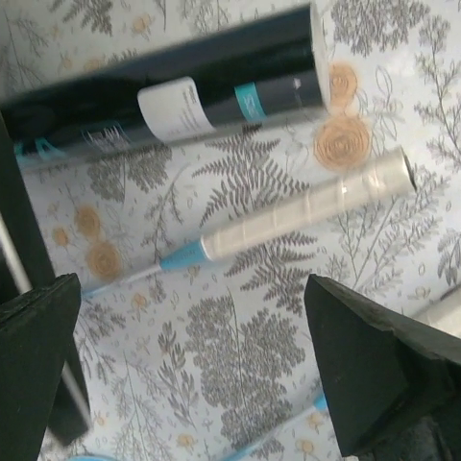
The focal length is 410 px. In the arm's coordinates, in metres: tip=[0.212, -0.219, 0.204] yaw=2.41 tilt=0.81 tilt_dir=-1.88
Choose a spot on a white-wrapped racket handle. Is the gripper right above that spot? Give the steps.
White-wrapped racket handle: at (380, 180)
Where the gripper would land: (283, 229)
Error right in the picture ≈ 0.063 m
Error up in the picture ≈ 0.036 m
Picture right, in the arm's axes = (cos(yaw), sin(yaw)) = (cos(2.41), sin(2.41)) = (-0.744, 0.668)
Picture up, in the arm's axes = (-sin(yaw), cos(yaw)) = (-0.668, -0.744)
Move = error right × picture right + error up × picture up = 0.063 × (-0.744, 0.668) + 0.036 × (-0.668, -0.744) = (-0.071, 0.015) m
New position = tip + move = (0.212, -0.219) + (-0.071, 0.015) = (0.141, -0.204) m
Distance to move = √((-0.071)² + 0.015²) = 0.073 m
Lined up (within 0.02 m)? 0.073 ≥ 0.02, so no
